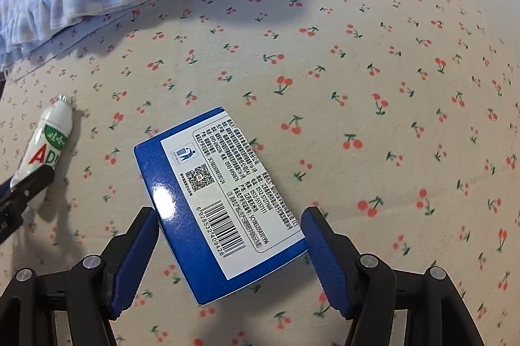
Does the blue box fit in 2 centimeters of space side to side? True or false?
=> false
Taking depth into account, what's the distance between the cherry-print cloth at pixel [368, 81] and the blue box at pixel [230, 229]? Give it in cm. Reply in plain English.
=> From the cherry-print cloth at pixel [368, 81] to the blue box at pixel [230, 229] it is 15.3 centimeters.
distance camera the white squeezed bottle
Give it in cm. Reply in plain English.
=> Seen from the camera, the white squeezed bottle lies at a depth of 19.4 centimeters.
